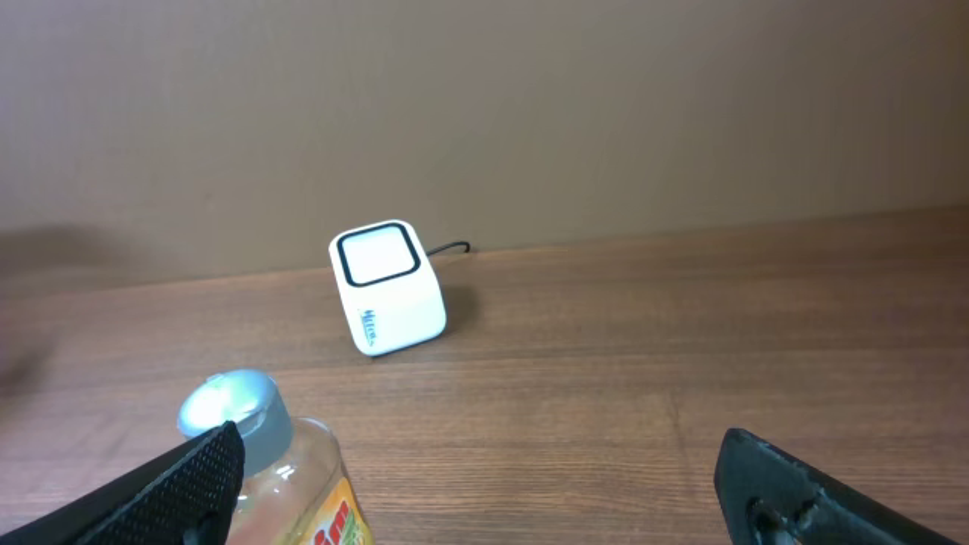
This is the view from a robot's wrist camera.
**Question:** To set a cup down right next to the silver cap at x=236, y=395, which side of the image should it go on, left or right?
**Answer:** left

**Question:** Cropping in from just one edge, from which edge, bottom or top, would the bottle at x=297, y=509 survive longer than the silver cap at x=236, y=395?
**Answer:** top

